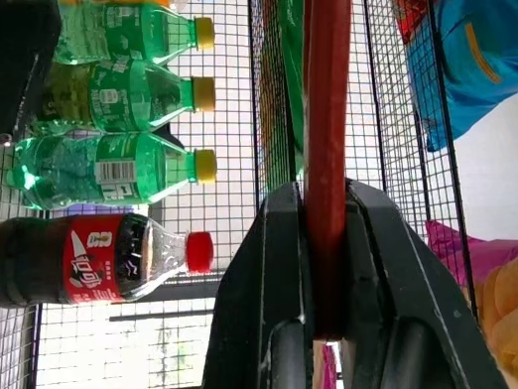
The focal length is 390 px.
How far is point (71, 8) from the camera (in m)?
0.327
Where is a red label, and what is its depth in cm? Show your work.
Location: (89, 242)
Edges: (92, 301), (94, 216)
Size in pixels = √((94 − 92)² + (301 − 216)²) = 85 px
Actual size ≈ 5.5 cm
Depth = focal length × actual size / size in pixels = 390 × 5.5 / 85 = 25.2 cm
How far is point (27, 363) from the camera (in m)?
0.319
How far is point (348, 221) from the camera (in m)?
0.074
